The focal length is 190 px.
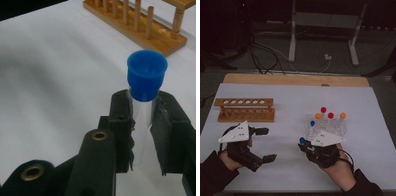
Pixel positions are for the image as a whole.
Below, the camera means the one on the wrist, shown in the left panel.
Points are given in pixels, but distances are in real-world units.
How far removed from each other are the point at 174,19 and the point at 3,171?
1.037 feet

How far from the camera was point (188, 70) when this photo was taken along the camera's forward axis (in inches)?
11.40

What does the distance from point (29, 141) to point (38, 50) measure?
0.582ft

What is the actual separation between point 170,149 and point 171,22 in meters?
0.377

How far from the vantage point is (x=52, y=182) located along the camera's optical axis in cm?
6.0

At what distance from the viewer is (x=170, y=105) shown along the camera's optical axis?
83 millimetres

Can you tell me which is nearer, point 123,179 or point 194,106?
point 123,179

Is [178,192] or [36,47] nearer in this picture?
[178,192]

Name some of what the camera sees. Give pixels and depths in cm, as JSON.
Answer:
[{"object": "blue cap", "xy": [147, 73], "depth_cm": 6.2}]

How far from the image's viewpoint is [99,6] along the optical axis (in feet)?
1.326

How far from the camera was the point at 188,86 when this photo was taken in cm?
26.9

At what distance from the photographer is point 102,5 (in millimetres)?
407

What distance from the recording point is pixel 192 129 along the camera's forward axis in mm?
72

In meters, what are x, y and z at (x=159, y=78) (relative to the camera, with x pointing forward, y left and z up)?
(0.060, -0.020, 0.006)

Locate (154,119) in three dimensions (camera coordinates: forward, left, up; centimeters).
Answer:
(9.0, -2.8, -1.1)

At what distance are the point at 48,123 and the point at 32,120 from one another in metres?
0.022

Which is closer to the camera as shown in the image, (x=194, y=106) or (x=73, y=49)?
(x=194, y=106)

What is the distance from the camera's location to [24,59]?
1.120 feet
